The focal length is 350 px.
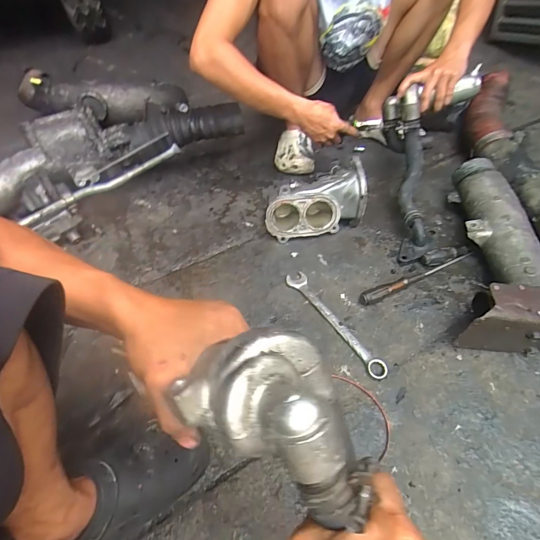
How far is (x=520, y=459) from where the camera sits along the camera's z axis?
1.592 feet

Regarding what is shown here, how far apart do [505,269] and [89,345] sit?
766mm

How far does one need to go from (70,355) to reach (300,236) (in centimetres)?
51.6

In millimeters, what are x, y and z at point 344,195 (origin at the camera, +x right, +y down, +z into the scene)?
(160, -161, 745)

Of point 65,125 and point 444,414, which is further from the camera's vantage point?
point 65,125

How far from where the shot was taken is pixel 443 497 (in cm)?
46.3

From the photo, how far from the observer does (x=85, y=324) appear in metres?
0.282

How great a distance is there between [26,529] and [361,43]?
1012mm

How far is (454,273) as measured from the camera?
0.706m

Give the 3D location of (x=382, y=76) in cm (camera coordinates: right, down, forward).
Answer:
(30.9, -53.2, 95.3)

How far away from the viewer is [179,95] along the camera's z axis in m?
1.083

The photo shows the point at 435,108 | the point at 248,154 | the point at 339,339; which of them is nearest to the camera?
the point at 339,339

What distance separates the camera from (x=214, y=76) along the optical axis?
0.728m

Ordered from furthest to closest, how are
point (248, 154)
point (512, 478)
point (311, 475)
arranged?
point (248, 154), point (512, 478), point (311, 475)

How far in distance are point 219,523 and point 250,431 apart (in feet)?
1.155

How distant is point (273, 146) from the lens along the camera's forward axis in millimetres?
1056

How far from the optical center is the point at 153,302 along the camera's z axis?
0.882 feet

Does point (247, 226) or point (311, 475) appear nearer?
point (311, 475)

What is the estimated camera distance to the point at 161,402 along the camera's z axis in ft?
0.730

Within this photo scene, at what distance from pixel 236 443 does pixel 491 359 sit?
0.547 metres

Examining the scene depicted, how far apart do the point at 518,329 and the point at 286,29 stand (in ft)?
2.280

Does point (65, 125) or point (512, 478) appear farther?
point (65, 125)

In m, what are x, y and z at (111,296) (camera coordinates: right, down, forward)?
(-0.120, 0.020, 0.263)
